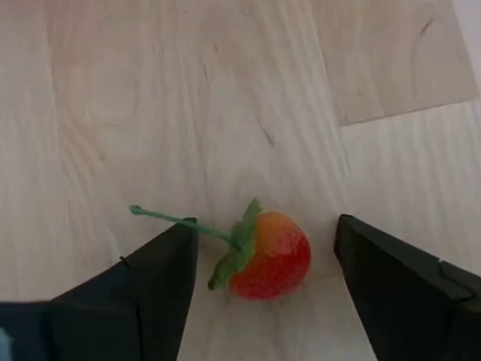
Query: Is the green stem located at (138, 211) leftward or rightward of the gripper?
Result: left
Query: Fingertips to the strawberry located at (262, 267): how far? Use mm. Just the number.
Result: 15
